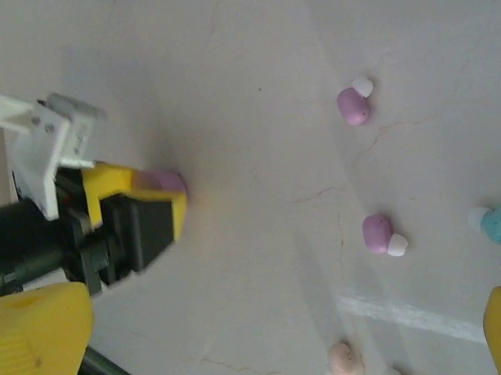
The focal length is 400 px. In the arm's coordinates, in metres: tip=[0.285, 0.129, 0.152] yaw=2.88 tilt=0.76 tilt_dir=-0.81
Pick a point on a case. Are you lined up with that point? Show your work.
Case: pixel (171, 181)
Spot straight below the gripper: (458, 207)
Gap right in the picture: about -0.230 m
Gap up in the picture: about -0.009 m (measured parallel to the ground, though from here the point appears above the landing spot)
Picture right, in the arm's axes = (cos(yaw), sin(yaw)) = (cos(2.88), sin(2.88)) = (-0.966, 0.259)
Picture up, in the arm's axes = (-sin(yaw), cos(yaw)) = (-0.259, -0.966)
Move = gap right * picture right + gap up * picture up = -0.230 * (-0.966, 0.259) + (-0.009) * (-0.259, -0.966) = (0.225, -0.051) m
Goal = tip + move = (0.285, 0.129) + (0.225, -0.051) = (0.510, 0.078) m
Distance to move = sqrt(0.225^2 + (-0.051)^2) = 0.231 m
Lined up (within 0.02 m)? 0.231 >= 0.02, so no
